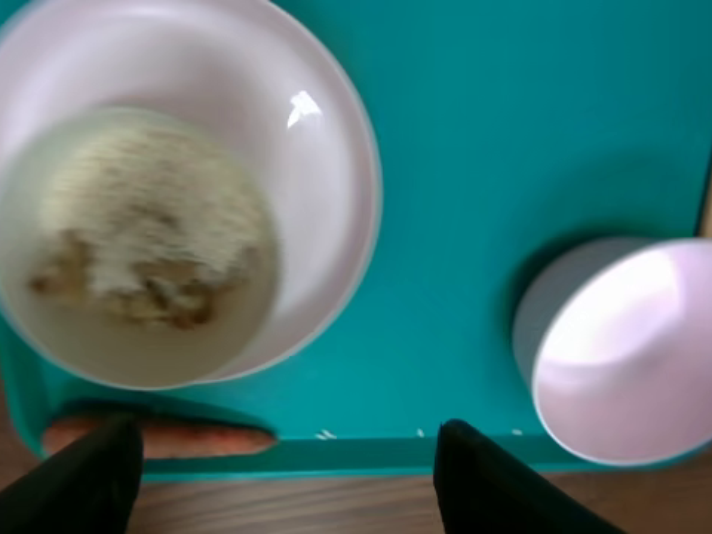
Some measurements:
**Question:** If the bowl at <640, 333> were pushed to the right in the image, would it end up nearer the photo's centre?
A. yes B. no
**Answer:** B

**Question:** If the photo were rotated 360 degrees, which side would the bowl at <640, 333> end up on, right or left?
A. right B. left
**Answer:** A

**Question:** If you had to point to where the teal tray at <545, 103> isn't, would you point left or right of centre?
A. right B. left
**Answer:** B

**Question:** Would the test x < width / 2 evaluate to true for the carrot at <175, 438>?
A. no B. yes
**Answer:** B

